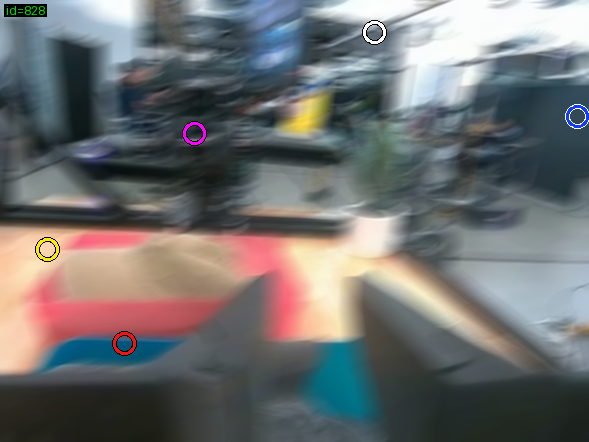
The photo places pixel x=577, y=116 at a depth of 457 cm.
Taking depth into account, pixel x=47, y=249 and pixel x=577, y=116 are 547 cm apart.
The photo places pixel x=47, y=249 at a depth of 60 cm.
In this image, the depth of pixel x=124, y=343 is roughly 30 cm.
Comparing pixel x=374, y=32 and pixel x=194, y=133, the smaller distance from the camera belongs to pixel x=194, y=133.
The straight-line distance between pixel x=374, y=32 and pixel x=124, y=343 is 540 cm.
